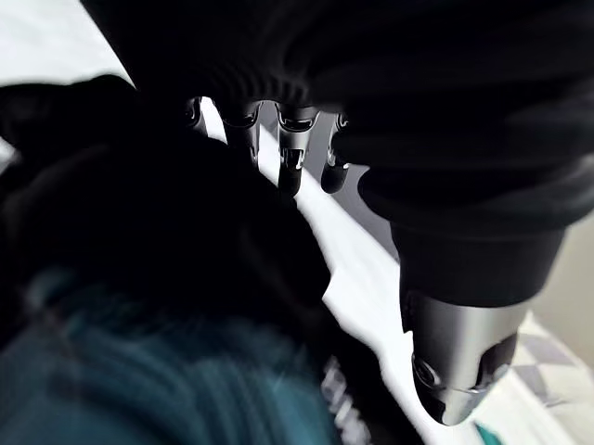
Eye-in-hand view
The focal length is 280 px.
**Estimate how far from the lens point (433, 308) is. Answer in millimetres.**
Approximately 72 mm

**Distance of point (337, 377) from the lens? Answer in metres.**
Approximately 0.108 m

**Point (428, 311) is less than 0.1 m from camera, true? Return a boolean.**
True

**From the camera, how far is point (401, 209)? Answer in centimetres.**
Approximately 6.2 cm

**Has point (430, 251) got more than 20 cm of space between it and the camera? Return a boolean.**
False

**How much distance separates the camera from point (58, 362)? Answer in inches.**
Approximately 3.2 in

